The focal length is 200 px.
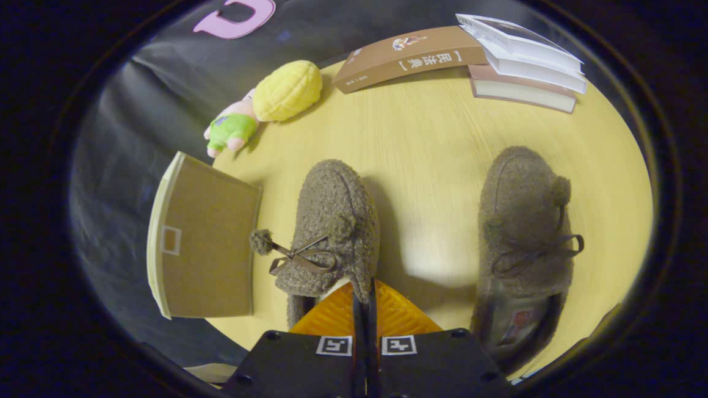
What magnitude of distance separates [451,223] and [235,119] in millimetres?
488

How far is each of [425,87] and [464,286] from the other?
31.2 centimetres

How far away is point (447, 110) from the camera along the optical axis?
0.22m

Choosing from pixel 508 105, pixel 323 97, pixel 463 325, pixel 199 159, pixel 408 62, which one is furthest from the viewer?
pixel 199 159

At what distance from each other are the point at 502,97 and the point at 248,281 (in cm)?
50.1

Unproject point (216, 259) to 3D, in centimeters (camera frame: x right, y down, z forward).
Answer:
(-20.7, 9.9, 23.5)

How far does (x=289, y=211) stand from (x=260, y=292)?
16.8cm

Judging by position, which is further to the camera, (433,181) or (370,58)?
(370,58)

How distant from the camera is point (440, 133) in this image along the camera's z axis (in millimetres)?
218

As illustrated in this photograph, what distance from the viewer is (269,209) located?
32.6 centimetres

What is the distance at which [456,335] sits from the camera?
58 millimetres

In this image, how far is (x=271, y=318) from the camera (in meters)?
0.25

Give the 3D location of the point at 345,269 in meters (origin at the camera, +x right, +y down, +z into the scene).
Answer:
(-0.006, 0.051, 0.119)

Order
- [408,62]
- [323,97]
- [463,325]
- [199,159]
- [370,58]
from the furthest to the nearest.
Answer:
[199,159], [323,97], [370,58], [408,62], [463,325]

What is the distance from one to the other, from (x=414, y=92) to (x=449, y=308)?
331mm

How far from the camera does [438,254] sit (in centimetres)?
18.4

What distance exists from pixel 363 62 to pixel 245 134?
1.024ft

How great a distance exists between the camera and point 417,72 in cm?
26.7

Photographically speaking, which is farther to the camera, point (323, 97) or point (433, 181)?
point (323, 97)

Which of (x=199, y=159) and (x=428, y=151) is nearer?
(x=428, y=151)

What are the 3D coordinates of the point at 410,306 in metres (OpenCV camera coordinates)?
(0.032, 0.071, 0.097)

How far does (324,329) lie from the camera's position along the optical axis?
0.08 metres

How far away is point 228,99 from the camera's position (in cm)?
59.9
